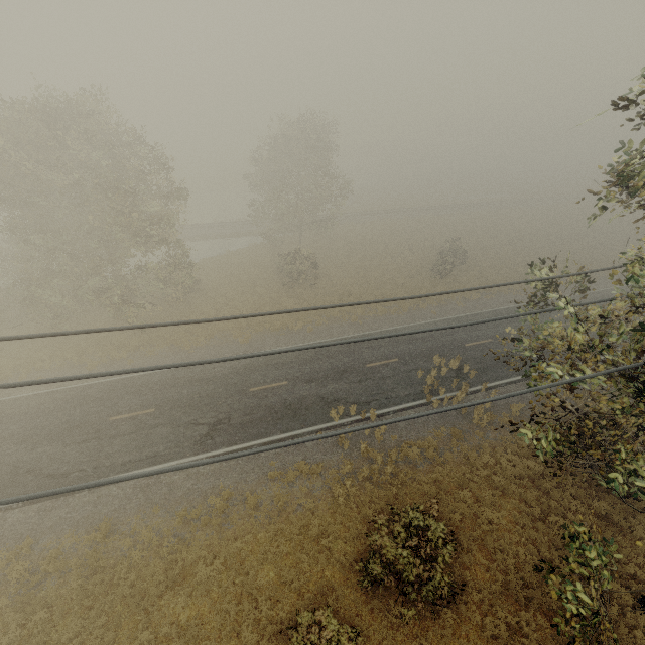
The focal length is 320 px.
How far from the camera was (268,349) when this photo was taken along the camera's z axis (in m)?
22.6

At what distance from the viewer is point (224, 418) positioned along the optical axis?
56.5 ft

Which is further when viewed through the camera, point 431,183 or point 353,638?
point 431,183

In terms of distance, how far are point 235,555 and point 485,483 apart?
35.7 feet

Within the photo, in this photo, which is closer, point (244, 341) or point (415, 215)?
point (244, 341)

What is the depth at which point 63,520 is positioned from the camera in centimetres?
1321

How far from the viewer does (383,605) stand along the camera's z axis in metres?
10.7

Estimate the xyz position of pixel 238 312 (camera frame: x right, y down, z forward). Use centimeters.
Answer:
(-696, -79, 2666)

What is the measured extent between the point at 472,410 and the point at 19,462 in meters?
22.8

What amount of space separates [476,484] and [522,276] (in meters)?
24.8

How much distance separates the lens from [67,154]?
1952 cm

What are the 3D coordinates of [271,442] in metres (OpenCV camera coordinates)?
(-2.54, 6.02, 16.12)

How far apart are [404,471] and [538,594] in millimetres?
5613

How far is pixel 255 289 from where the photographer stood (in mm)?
30047

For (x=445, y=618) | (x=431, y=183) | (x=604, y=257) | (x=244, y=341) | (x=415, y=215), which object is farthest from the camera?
(x=431, y=183)

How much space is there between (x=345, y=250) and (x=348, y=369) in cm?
2171

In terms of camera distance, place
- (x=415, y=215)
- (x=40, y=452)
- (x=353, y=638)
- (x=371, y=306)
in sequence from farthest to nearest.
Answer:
(x=415, y=215)
(x=371, y=306)
(x=40, y=452)
(x=353, y=638)

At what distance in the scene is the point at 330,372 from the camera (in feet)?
66.2

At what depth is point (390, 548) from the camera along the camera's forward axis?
32.8 ft

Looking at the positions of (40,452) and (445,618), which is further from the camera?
(40,452)

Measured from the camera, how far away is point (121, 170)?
814 inches

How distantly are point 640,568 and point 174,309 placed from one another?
3019cm
